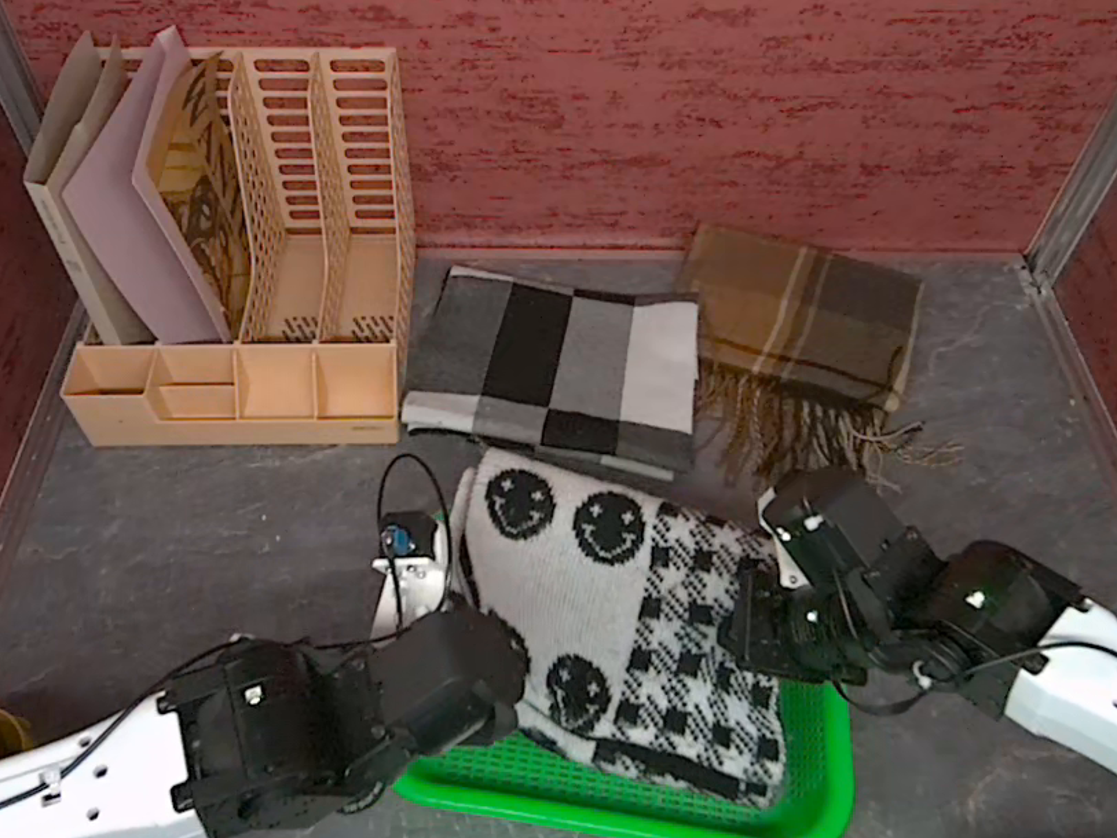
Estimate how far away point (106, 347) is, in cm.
101.6
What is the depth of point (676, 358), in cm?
110.4
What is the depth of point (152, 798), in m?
0.45
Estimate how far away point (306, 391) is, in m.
1.03
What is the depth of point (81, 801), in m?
0.45
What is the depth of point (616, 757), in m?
0.77
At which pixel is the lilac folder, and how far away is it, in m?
(145, 263), 0.990 m
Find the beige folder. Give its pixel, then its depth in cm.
(109, 319), 99.3 cm
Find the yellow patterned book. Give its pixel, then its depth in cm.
(194, 179), 100.9 cm
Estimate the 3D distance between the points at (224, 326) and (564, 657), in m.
0.51
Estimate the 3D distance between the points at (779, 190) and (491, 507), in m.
0.59
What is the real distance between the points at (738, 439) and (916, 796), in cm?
36.9
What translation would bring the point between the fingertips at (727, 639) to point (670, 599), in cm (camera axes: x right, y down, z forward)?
-4.2, -2.8, 1.2
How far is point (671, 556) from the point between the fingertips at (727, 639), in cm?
7.6
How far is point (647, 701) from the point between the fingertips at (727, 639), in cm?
7.9
